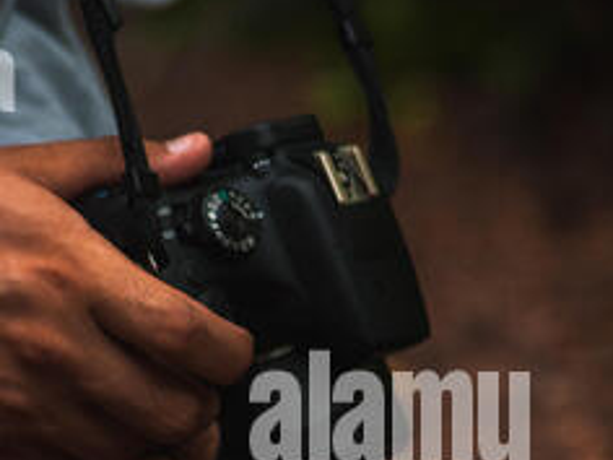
object width the camera mode dial	20 mm
distance from camera to the camera mode dial	706 mm
